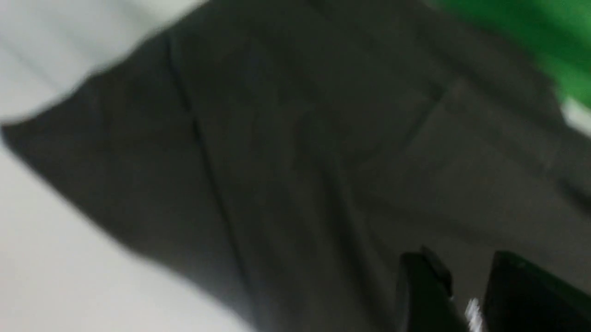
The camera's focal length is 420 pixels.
Prompt: Depth to the spot at pixel 148,294, please. Use millimeters.
Response: approx. 386 mm

Prompt: Let me know whether the spot at pixel 47,286 is farther from the camera than 200 mm. Yes or no?
Response: yes

Prompt: closer one? the spot at pixel 292,275 / the spot at pixel 135,107
Response: the spot at pixel 292,275

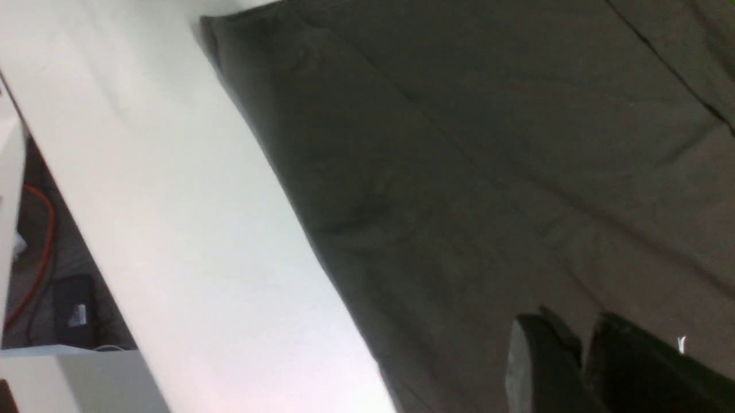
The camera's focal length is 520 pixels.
Prompt: Depth to the spot at pixel 427,260, please. Use millimeters.
Response: approx. 407 mm

Prompt: Let me know whether the spot at pixel 716,59 is farther from the camera than 1000 mm. Yes or no?
Response: no

Prompt: closer one? the spot at pixel 540,42 / the spot at pixel 460,272
Response: the spot at pixel 460,272

